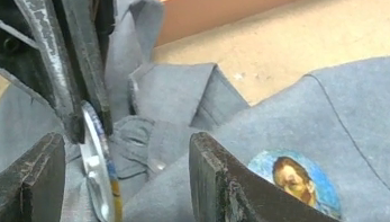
### Which has more distance from the camera: point [201, 121] or point [210, 38]?
point [210, 38]

### From point [199, 28], how far is point [226, 65]? A rough figure will do.
5 centimetres

### I need to know which is nearer the camera, point [78, 105] or point [199, 28].
point [78, 105]

